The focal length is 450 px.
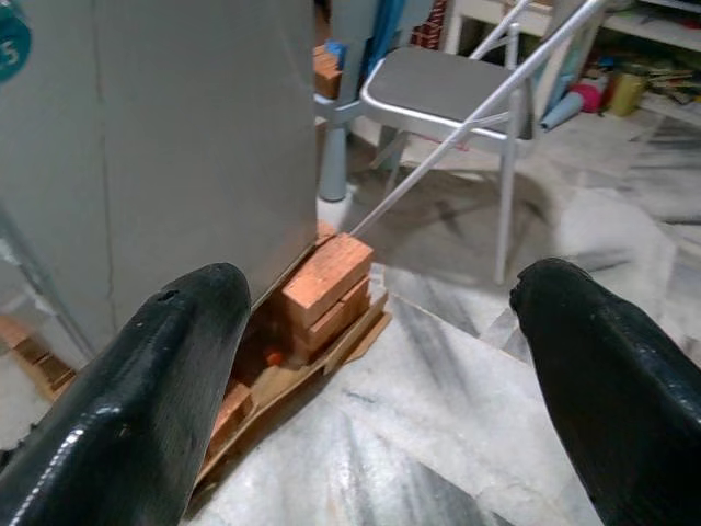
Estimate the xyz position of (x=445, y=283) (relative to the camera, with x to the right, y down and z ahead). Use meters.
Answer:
(0.234, 0.059, 1.095)

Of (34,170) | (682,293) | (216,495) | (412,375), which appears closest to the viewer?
(34,170)

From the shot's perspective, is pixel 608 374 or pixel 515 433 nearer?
pixel 608 374

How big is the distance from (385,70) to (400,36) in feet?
0.58

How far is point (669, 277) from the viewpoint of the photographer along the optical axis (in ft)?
3.83

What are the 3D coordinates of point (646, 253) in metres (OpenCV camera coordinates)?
(0.825, -0.016, 1.225)

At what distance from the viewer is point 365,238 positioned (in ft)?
3.89

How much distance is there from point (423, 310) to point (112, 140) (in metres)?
0.77

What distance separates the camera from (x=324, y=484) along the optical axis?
77.2 cm

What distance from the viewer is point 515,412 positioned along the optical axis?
2.889 feet

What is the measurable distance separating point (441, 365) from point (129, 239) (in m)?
0.69

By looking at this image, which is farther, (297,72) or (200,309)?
(297,72)

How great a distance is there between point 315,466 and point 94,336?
476 millimetres

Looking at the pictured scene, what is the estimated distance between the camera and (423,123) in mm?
888

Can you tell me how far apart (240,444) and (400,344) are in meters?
0.38

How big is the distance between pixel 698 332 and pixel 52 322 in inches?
50.63

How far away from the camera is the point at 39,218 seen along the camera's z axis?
14.85 inches

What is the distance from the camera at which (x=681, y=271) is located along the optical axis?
1.19 m

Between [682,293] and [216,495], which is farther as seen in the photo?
[682,293]

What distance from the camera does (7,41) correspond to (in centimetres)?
30.7

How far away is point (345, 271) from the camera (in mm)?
859

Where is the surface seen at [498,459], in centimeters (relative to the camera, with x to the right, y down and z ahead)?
(27.5, 37.1, 81.7)

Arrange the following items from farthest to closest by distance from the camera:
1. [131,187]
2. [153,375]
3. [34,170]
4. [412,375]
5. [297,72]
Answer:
[412,375]
[297,72]
[131,187]
[34,170]
[153,375]
